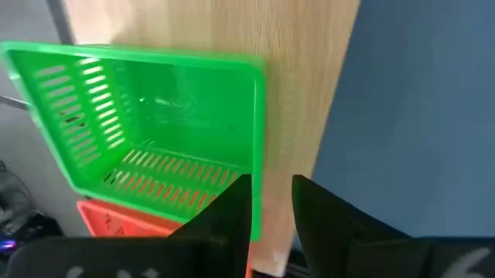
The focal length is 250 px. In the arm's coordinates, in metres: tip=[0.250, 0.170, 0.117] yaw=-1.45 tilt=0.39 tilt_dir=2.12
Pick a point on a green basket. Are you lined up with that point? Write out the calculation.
Green basket: at (155, 123)
Where the gripper would land: (308, 107)
Error right in the image ≈ -0.146 m
Error up in the image ≈ -0.036 m
Image right, in the arm's axes = (cos(yaw), sin(yaw)) = (cos(-1.45), sin(-1.45)) = (0.121, -0.993)
Image up, in the arm's axes = (-sin(yaw), cos(yaw)) = (0.993, 0.121)
Move = error right × image right + error up × image up = -0.146 × (0.121, -0.993) + (-0.036) × (0.993, 0.121) = (-0.053, 0.141) m
Target = tip + move = (0.250, 0.170) + (-0.053, 0.141) = (0.197, 0.311) m
Length of the move = √((-0.053)² + 0.141²) = 0.151 m
Lined up (within 0.02 m)? 0.151 ≥ 0.02, so no
